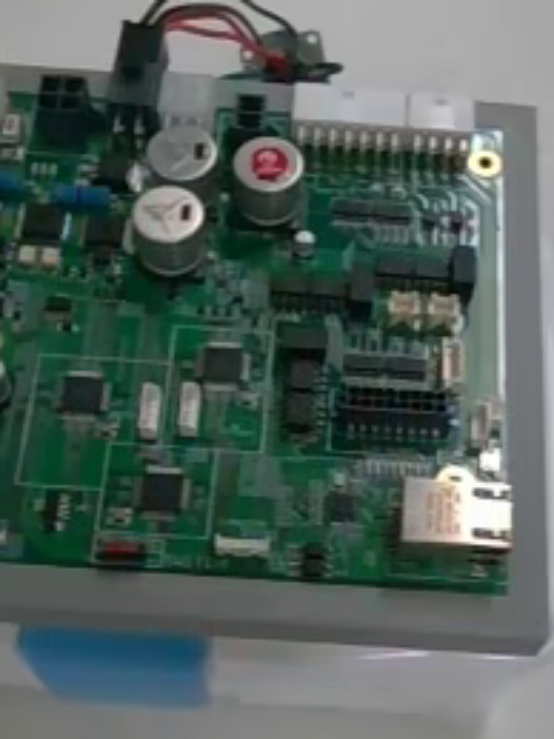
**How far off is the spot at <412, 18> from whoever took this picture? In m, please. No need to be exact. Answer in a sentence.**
The camera is separated from the spot at <412, 18> by 0.55 m.

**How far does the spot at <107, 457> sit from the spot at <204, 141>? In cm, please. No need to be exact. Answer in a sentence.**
The straight-line distance between the spot at <204, 141> and the spot at <107, 457> is 9 cm.

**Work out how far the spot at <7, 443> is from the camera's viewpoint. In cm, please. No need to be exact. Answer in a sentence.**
The spot at <7, 443> sits 27 cm from the camera.

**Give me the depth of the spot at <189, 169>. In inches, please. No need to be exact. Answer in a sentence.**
The spot at <189, 169> sits 12 in from the camera.

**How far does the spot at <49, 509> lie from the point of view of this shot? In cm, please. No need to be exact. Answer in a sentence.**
Along the camera's viewing axis, the spot at <49, 509> is 26 cm out.

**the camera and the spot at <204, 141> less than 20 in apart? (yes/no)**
Yes.

